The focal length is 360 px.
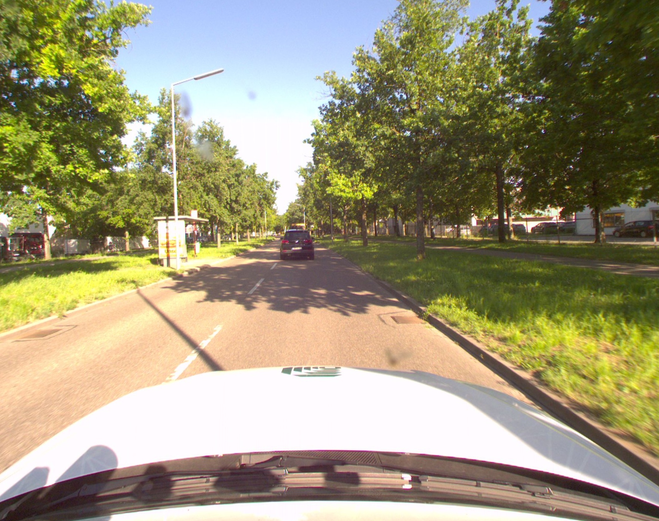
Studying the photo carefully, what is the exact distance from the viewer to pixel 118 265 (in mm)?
18532

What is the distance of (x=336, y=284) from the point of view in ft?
34.8

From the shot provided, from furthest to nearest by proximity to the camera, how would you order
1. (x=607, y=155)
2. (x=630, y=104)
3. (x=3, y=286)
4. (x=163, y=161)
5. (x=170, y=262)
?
(x=163, y=161)
(x=170, y=262)
(x=607, y=155)
(x=3, y=286)
(x=630, y=104)

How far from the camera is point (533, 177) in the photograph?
78.4 ft

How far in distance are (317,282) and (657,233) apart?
51.0 ft

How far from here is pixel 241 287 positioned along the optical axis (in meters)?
10.5

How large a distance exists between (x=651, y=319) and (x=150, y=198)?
22.0 m

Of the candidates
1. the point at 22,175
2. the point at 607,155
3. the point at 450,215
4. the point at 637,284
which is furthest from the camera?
the point at 450,215

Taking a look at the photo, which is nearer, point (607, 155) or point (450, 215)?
point (607, 155)

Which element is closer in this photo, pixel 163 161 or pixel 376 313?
pixel 376 313

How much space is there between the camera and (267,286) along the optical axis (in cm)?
1038

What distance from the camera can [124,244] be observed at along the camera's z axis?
42.1m

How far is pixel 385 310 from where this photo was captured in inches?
285

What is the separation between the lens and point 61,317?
7.10 meters

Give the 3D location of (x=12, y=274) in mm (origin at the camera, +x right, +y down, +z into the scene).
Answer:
(-12929, 577, 14070)

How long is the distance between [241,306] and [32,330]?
3.74m

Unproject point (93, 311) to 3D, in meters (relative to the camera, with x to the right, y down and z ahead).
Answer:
(-5.34, 1.13, 8.00)

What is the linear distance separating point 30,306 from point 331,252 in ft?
67.8

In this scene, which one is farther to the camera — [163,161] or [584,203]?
[163,161]

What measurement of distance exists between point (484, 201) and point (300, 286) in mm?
28546

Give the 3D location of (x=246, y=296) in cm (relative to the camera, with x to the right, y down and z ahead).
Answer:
(-203, 84, 876)

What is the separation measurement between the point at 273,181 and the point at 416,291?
5188 centimetres

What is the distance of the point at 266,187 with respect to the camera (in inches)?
2132
